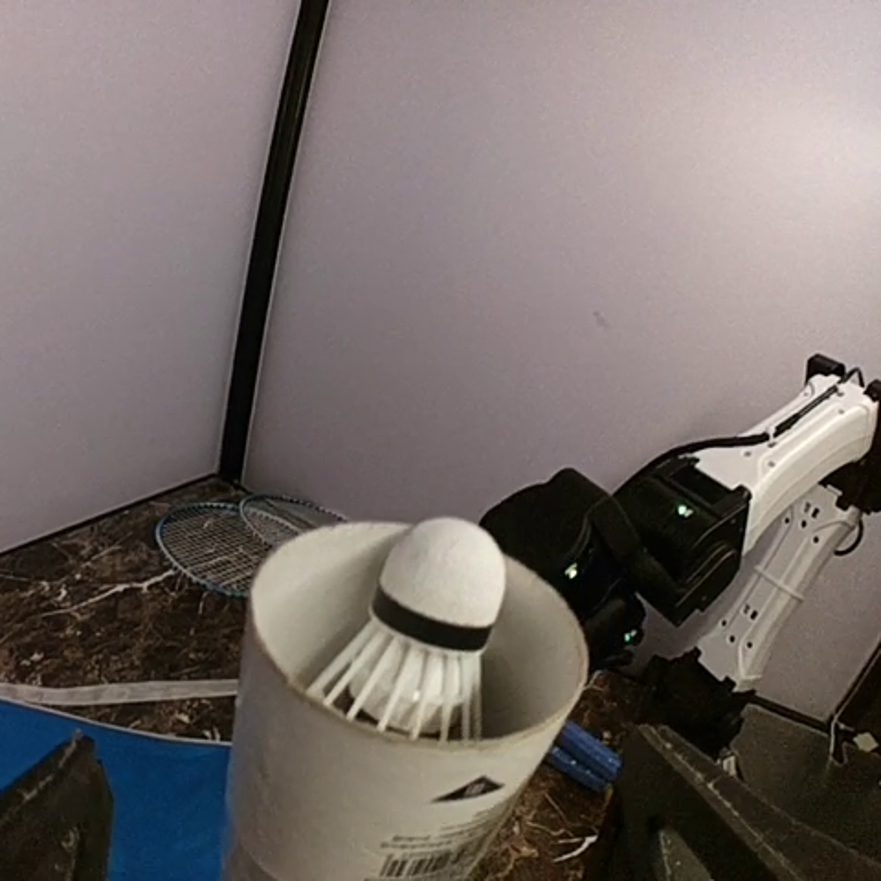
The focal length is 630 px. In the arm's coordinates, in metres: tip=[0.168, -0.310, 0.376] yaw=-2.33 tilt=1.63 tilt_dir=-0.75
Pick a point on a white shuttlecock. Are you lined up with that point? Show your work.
White shuttlecock: pixel (408, 670)
Going straight down, the gripper lands at: (350, 824)
Offset right in the picture ≈ 0.006 m
Offset up in the picture ≈ 0.022 m
Picture right, in the arm's axes = (cos(yaw), sin(yaw)) = (cos(-2.33), sin(-2.33)) = (-0.688, -0.725)
Picture up, in the arm's axes = (-sin(yaw), cos(yaw)) = (0.725, -0.688)
Move = offset right * picture right + offset up * picture up = 0.006 * (-0.688, -0.725) + 0.022 * (0.725, -0.688) = (0.012, -0.019) m
Target = tip + move = (0.168, -0.310) + (0.012, -0.019) = (0.180, -0.329) m
Distance to move = sqrt(0.012^2 + (-0.019)^2) = 0.022 m
Lined up (within 0.02 m)? 0.022 >= 0.02, so no
